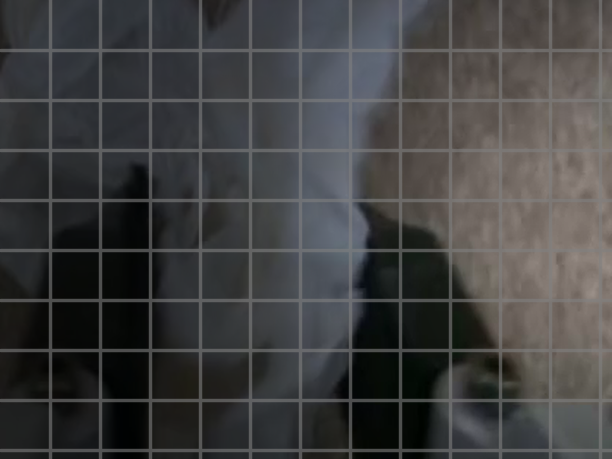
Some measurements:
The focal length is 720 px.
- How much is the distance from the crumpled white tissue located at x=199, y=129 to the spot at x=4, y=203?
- Estimated: 1.4 in.
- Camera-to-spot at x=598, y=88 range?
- Roughly 6.2 in from the viewpoint.
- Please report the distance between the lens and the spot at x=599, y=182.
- Somewhere near 6.1 in.
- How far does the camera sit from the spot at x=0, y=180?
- I'd estimate 4.5 in.
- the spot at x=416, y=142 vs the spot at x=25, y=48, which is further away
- The spot at x=416, y=142 is more distant.
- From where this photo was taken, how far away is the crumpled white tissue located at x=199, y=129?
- Its depth is about 4.6 in.
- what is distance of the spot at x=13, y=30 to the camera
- Around 4.6 in.
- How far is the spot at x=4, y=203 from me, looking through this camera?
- It's 4.5 in away.
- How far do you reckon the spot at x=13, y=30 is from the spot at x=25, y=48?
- Approximately 0.2 in.
